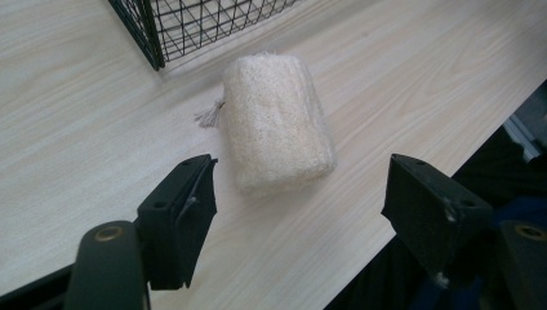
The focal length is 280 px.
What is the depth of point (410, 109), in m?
0.256
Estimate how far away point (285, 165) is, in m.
0.146
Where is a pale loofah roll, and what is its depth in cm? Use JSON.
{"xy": [284, 154], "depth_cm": 14.8}
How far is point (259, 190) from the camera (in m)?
0.162
